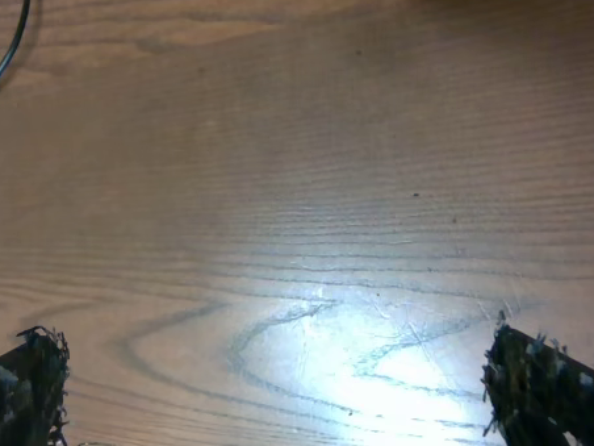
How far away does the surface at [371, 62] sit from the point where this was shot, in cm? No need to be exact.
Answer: 26 centimeters
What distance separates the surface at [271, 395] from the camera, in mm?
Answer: 307 millimeters
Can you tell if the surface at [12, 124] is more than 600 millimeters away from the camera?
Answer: no
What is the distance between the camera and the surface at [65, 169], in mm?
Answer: 322 millimeters
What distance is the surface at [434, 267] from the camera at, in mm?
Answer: 265 millimeters
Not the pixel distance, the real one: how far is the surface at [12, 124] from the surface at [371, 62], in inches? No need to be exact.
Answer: 11 inches
